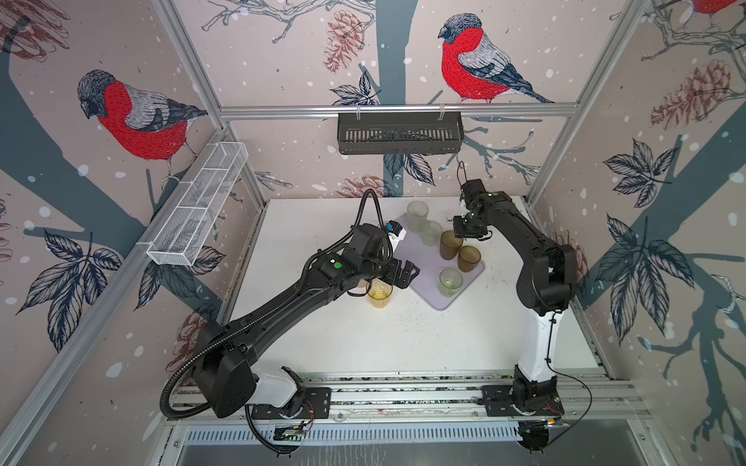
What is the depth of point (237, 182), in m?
1.110
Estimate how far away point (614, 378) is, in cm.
82.3
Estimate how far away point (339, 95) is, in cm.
93.5
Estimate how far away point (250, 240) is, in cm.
115.6
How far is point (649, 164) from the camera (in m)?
0.689
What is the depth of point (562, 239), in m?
1.051
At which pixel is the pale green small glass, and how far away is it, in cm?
(431, 232), 107.6 cm
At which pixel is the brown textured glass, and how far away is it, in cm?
(469, 256), 99.6 cm
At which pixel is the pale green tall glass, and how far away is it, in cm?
(418, 211), 105.5 cm
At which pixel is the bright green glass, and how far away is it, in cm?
(450, 280), 95.8 cm
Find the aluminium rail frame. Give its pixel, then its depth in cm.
(600, 399), 76.4 cm
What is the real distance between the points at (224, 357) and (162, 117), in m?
0.679
